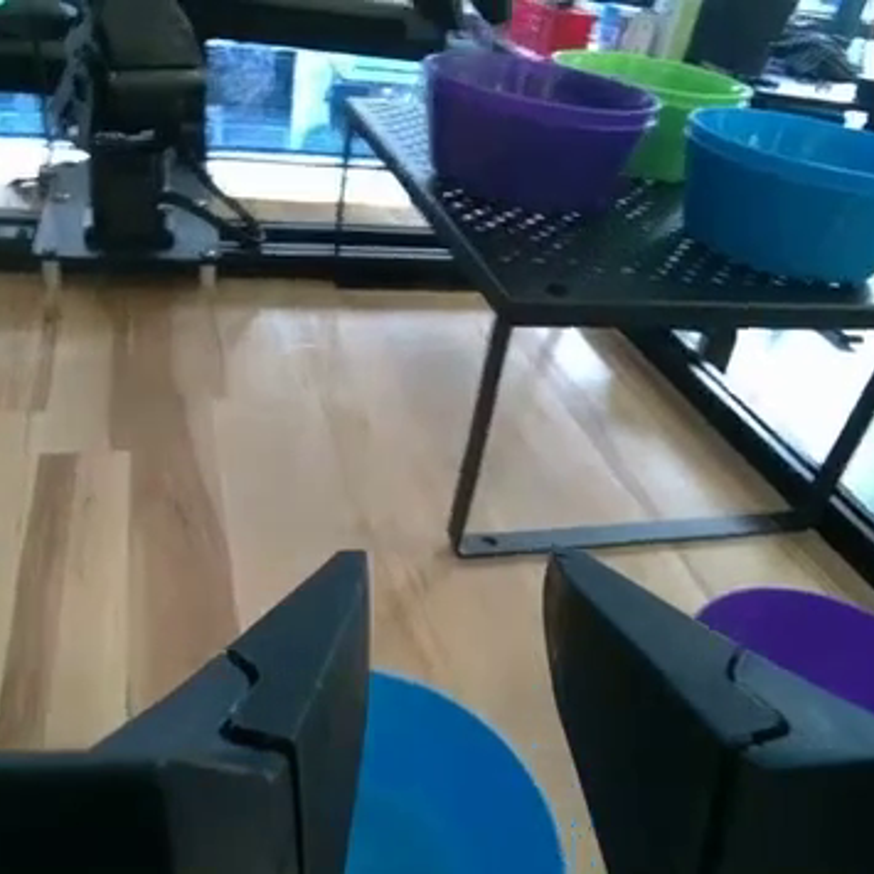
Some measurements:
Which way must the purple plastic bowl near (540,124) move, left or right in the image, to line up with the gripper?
left

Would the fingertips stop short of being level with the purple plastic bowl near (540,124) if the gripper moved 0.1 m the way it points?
yes

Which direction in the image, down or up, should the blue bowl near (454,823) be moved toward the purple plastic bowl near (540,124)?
up

